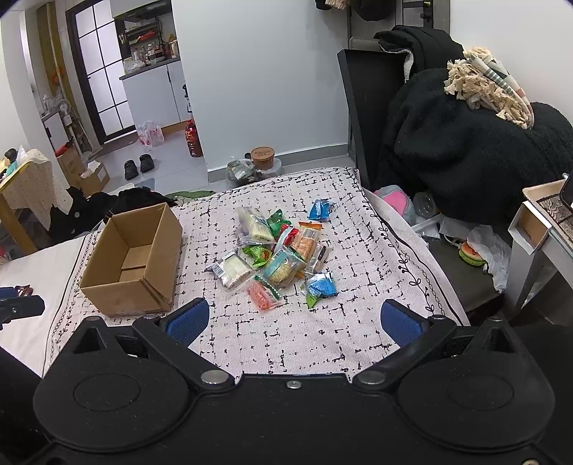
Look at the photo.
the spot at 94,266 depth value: 16.0 inches
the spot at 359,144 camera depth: 20.8 inches
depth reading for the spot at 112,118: 98.3 inches
